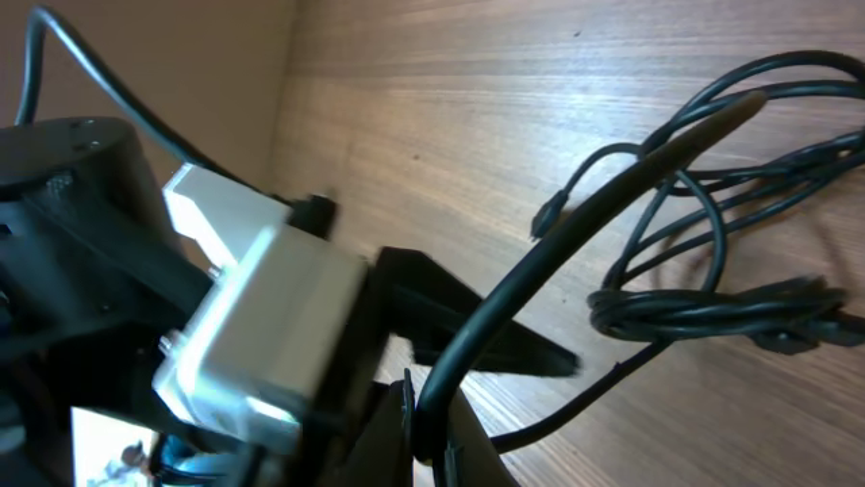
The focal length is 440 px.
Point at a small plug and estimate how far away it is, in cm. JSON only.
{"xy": [548, 211], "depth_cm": 34.3}
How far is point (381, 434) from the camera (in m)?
0.069
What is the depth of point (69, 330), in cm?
14.8
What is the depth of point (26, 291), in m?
0.138
